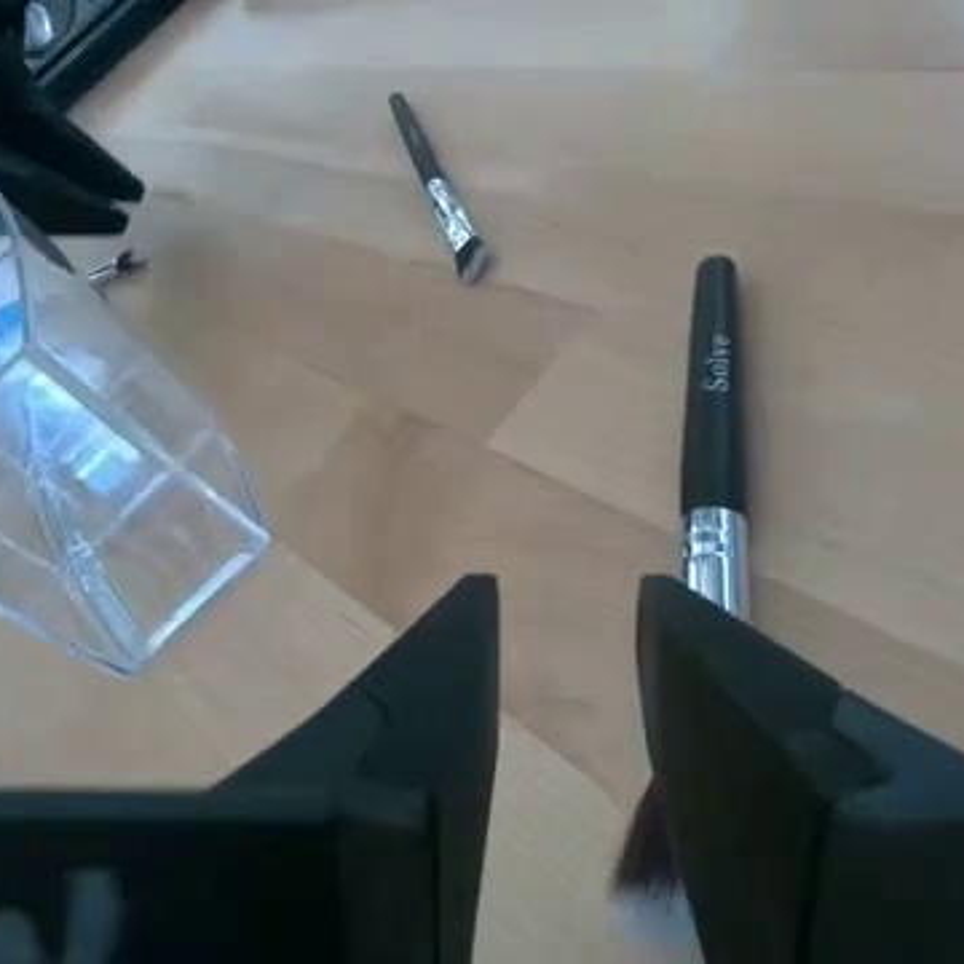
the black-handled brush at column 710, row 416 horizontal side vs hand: Right
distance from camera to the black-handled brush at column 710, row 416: 18 cm
